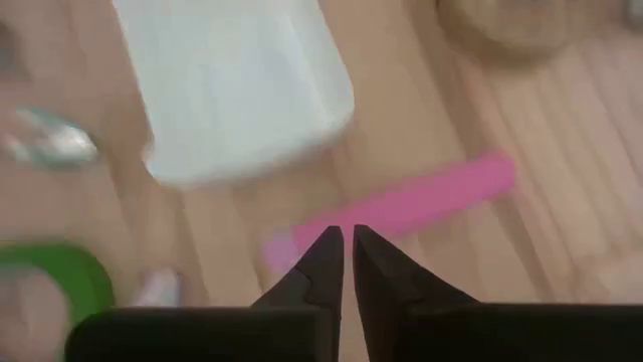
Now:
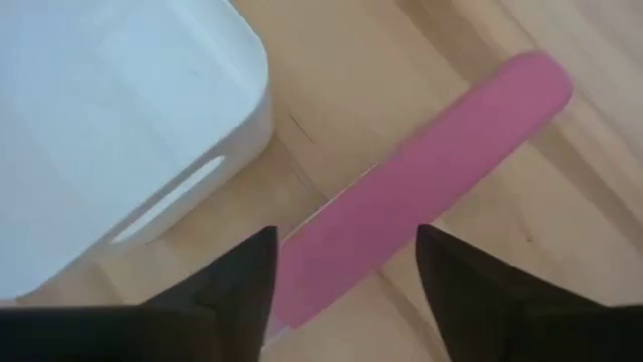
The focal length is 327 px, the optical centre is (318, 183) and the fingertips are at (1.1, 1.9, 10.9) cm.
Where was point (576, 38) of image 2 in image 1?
[544, 150]
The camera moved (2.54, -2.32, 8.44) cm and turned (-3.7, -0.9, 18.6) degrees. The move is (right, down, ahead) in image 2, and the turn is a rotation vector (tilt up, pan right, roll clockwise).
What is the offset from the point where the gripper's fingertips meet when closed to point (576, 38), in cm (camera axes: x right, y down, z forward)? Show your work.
In image 1: (544, 150)
Lens distortion: small
Corrected for the turn = (544, 150) rotated by (3.7, 0.9, -18.6) degrees = (529, 55)
Disparity in x = 529 - 576 = -47 px
Pixels from centre = 529 - 318 = 211 px
Depth = (focal length × move right - pixels from centre × move ahead) / disparity = (327 × 2.54 - 211 × 8.44) / (-47) = (830.58 - 1780.84) / (-47) = -950.26 / (-47) = 20.2 cm
Right of the camera ≈ 16.1 cm
Down from the camera ≈ -9.1 cm
From the fingertips = (right, down, depth) - fingertips = (16.1, -9.1, 20.2) - (1.1, 1.9, 10.9) = (15.0, -11.0, 9.3) cm
Between the fingers? no
